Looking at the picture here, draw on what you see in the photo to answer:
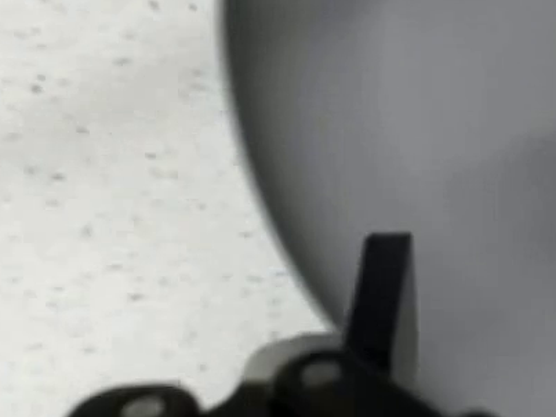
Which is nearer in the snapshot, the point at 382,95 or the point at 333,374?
the point at 333,374

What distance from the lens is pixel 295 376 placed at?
0.12 m

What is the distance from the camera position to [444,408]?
0.27 meters

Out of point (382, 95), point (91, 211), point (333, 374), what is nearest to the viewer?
point (333, 374)

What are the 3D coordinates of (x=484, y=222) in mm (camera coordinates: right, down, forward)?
(52, 4, 250)

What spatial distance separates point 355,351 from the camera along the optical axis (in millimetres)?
125

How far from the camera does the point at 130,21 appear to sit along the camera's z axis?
0.831 feet

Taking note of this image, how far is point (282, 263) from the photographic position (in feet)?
0.89

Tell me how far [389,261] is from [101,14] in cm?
13.6

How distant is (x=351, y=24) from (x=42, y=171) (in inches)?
3.58

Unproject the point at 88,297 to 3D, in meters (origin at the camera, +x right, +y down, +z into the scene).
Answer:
(-0.049, 0.024, 0.289)

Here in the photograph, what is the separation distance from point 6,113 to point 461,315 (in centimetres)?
12.5

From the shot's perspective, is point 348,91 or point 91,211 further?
point 91,211

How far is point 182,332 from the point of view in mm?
287

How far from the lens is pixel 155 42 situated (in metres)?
0.25

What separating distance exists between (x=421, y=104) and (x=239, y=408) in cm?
13.4

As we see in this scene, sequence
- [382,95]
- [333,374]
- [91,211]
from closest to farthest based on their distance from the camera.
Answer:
[333,374] → [382,95] → [91,211]

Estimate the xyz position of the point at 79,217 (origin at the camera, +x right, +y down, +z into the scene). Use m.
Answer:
(-0.050, 0.002, 0.279)

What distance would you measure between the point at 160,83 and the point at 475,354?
105mm

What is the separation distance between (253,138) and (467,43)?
5.7cm

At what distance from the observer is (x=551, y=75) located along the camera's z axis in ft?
0.75

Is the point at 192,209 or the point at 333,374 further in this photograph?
the point at 192,209

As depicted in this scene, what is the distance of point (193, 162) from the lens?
0.868 feet
